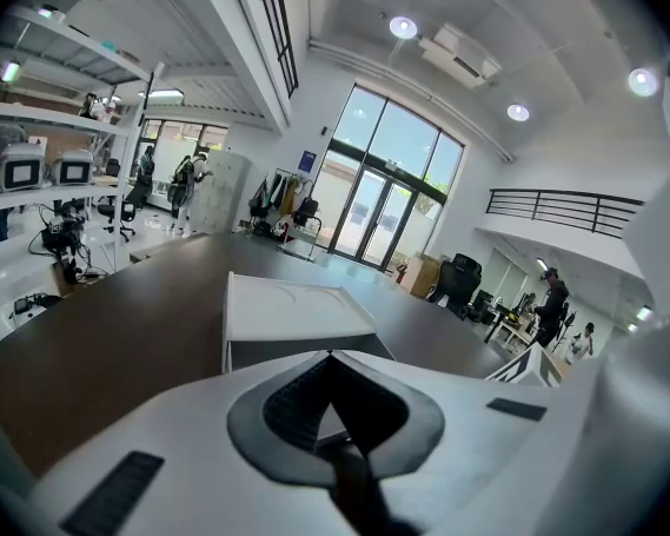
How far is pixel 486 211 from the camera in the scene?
433.5 cm

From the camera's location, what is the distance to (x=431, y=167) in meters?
4.183

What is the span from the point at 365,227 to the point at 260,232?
2684 mm

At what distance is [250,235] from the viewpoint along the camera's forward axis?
3.682 metres

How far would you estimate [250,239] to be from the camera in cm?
340.8

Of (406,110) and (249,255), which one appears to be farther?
(406,110)

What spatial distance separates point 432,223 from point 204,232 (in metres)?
5.938

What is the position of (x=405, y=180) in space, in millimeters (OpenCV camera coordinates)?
(1895, -2312, 4253)

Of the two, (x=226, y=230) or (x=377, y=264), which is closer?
(x=226, y=230)

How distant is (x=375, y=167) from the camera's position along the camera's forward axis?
13.448 ft

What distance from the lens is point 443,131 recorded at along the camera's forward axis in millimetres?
3832

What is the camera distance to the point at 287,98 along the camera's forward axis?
8.088ft

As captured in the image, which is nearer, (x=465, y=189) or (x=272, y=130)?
(x=272, y=130)

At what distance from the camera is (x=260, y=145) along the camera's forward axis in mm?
3414

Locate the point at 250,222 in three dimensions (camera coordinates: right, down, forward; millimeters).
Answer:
(-1954, -1056, 3764)

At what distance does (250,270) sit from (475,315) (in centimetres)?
288.8

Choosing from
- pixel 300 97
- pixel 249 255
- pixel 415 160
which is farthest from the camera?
pixel 415 160

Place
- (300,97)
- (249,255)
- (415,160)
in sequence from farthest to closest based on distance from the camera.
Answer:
(415,160), (300,97), (249,255)

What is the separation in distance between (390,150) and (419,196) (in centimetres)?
147.6

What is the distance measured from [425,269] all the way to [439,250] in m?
1.372

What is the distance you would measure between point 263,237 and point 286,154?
200.3 centimetres

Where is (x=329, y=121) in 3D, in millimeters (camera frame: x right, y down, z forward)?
(-119, -3419, 3417)

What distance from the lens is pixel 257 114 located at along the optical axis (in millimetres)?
3029
